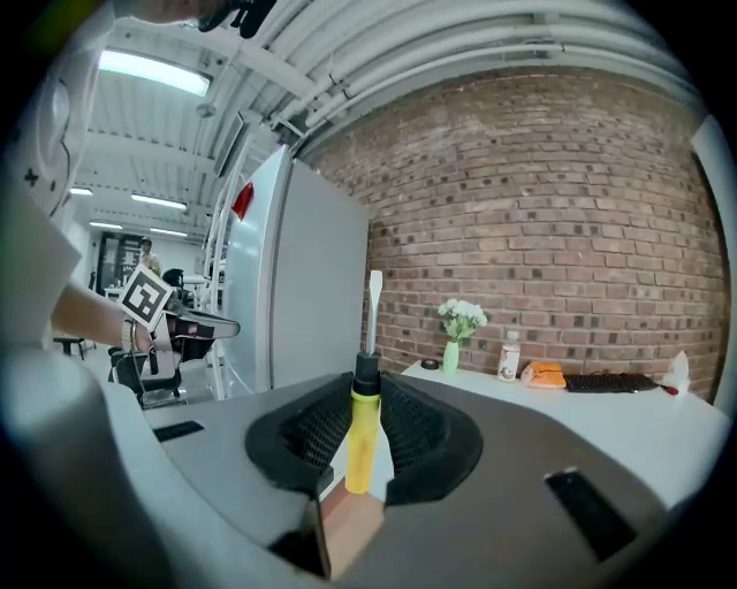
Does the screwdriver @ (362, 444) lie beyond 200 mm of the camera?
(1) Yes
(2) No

(2) No

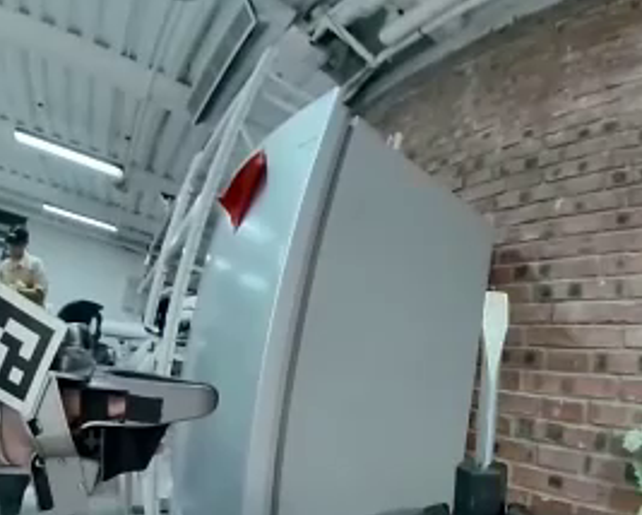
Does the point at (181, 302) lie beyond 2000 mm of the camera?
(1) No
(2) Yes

(1) No

